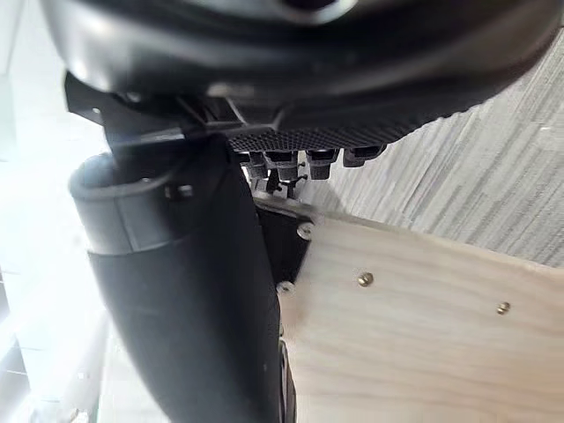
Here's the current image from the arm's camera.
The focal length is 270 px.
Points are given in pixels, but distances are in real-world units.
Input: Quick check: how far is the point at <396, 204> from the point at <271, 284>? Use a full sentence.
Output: The point at <396, 204> and the point at <271, 284> are 1.401 m apart.
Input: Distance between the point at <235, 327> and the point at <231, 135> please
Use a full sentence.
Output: The distance of the point at <235, 327> from the point at <231, 135> is about 0.046 m.
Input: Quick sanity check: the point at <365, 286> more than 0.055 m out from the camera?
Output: yes
